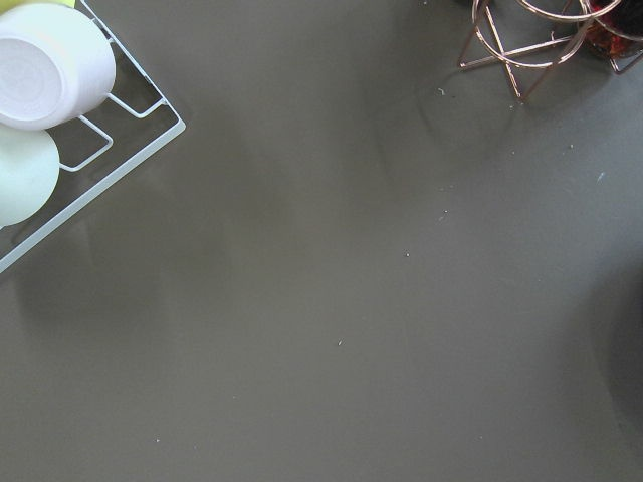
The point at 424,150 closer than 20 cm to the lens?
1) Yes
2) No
2

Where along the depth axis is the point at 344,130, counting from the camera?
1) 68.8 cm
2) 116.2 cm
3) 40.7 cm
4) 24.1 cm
3

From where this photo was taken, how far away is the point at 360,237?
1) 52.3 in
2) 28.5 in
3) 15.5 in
3

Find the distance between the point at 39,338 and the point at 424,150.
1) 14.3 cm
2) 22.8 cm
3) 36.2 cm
3

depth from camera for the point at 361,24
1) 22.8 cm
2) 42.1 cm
2

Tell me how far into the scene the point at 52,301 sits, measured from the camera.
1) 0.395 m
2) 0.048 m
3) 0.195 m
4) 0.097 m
1

